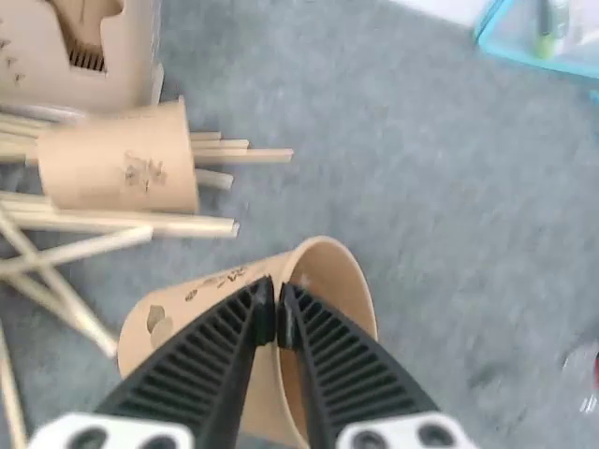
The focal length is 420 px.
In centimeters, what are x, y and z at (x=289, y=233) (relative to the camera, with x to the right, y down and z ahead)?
(-0.4, 0.9, 34.4)

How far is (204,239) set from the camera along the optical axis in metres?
0.322

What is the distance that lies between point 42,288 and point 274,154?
7.89 inches

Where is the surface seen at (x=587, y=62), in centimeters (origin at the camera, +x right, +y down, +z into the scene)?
(36.1, -19.7, 52.2)

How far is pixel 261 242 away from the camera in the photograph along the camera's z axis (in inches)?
13.13

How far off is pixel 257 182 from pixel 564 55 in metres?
0.438

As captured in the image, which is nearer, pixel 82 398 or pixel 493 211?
pixel 82 398

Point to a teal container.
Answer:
(543, 38)

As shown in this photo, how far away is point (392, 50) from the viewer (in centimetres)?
46.7

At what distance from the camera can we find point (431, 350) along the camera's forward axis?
34.0 centimetres

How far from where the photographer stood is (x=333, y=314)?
0.113 metres

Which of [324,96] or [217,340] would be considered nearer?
[217,340]

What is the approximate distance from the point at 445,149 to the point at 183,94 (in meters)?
0.257

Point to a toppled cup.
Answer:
[186, 299]

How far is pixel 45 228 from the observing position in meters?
0.292

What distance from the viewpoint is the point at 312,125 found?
1.289 ft

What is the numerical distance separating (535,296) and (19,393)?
0.408m

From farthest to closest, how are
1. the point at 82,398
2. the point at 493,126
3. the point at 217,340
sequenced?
the point at 493,126 → the point at 82,398 → the point at 217,340

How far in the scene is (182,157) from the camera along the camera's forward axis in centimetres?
26.1
